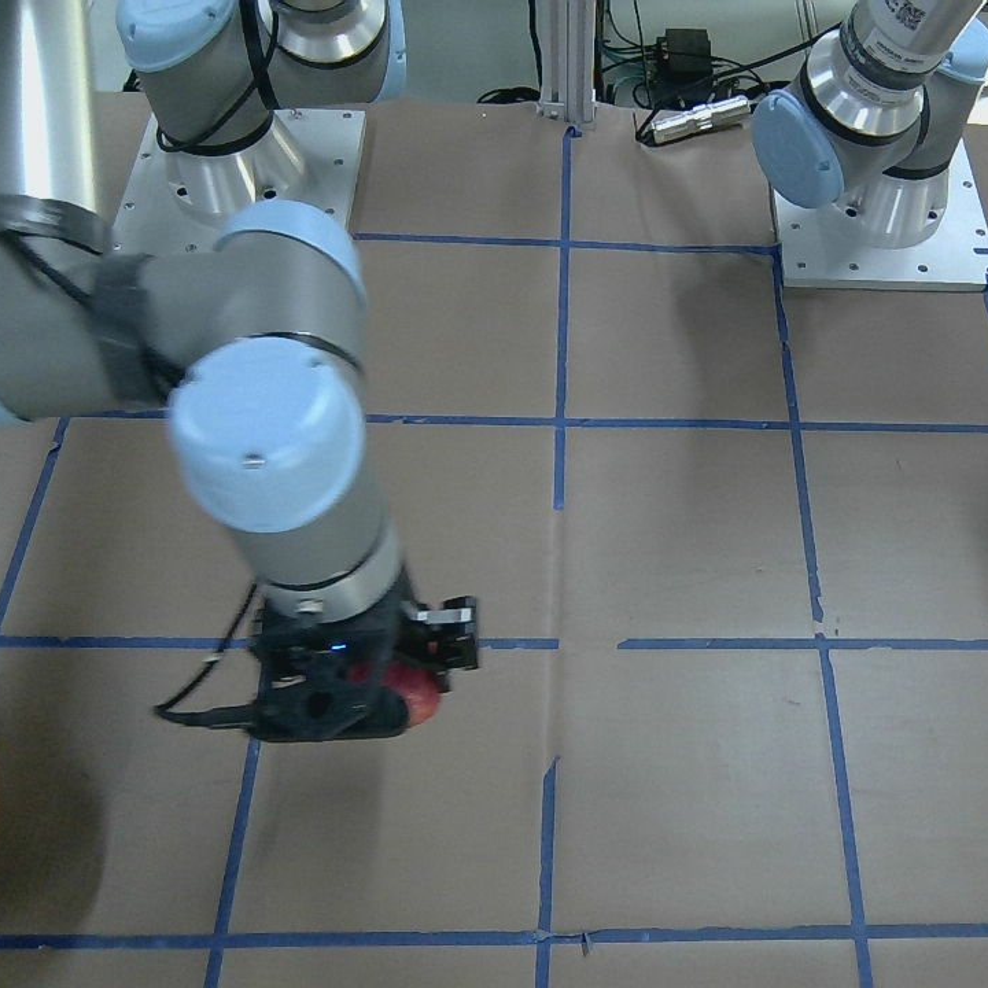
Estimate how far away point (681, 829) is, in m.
0.78
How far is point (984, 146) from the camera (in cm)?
121.0
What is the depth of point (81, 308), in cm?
45.8
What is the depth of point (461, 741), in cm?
80.6
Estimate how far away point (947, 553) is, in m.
0.92
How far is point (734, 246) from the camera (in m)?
1.10
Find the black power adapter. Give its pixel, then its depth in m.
(682, 76), 2.256 m
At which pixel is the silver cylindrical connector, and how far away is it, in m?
(723, 114), 1.186 m
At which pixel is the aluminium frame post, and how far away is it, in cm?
(568, 28), 109.1 cm
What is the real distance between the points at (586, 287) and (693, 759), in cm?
52.9
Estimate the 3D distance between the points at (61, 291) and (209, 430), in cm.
13.6
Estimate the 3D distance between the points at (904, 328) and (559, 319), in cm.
37.8
